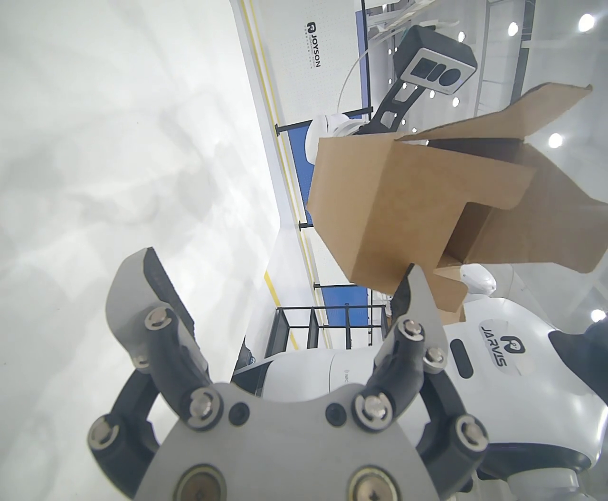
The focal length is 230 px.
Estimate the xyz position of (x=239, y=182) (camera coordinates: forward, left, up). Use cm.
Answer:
(48.8, 10.9, 15.5)

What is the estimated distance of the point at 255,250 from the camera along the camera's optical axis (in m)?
0.56

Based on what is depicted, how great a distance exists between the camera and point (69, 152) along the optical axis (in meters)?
0.17

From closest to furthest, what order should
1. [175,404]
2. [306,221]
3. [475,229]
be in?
[175,404] < [475,229] < [306,221]

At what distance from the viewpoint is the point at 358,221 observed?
0.14 metres

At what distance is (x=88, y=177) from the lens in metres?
0.19

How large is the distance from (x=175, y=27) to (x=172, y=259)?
1.076 feet

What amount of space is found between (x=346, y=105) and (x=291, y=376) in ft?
9.46

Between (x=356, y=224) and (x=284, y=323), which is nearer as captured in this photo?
(x=356, y=224)

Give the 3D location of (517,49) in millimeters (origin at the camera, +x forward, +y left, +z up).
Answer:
(2860, -3328, 3020)

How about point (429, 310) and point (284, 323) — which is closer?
point (429, 310)

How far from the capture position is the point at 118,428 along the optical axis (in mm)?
61

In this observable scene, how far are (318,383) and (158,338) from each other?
0.52 m

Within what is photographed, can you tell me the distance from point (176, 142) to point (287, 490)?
36.1 cm

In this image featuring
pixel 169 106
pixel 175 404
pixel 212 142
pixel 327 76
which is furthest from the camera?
pixel 327 76

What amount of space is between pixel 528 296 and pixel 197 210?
5.04 metres

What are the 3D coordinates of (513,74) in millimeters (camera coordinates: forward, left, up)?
(3051, -3393, 2736)

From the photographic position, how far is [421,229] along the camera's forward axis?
0.392ft

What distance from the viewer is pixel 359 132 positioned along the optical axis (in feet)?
0.89

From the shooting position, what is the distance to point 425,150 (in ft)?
0.35

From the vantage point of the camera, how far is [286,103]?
2649 millimetres

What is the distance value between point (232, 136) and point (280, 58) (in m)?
2.71

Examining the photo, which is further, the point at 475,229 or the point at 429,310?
the point at 475,229
